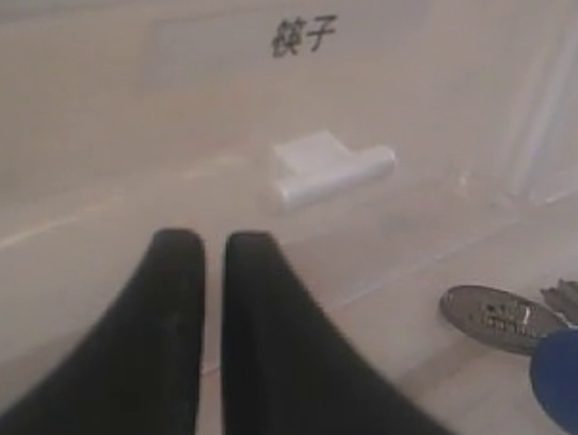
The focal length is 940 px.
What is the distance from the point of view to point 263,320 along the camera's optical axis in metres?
0.091

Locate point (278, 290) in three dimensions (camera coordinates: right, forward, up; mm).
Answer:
(-1, 98, -7)

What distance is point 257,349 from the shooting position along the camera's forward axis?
87mm

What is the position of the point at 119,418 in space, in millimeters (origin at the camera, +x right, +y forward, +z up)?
(-13, 74, -15)

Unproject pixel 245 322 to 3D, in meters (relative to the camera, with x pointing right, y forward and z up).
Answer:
(-0.004, 0.092, -0.010)

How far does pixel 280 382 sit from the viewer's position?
81mm

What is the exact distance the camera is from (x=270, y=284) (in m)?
0.099

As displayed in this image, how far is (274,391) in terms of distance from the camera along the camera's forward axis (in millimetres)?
79

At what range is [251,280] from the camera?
0.327 feet

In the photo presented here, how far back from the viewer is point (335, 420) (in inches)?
2.90

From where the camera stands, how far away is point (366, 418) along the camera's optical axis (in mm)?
74

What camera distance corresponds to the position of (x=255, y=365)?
0.279 ft
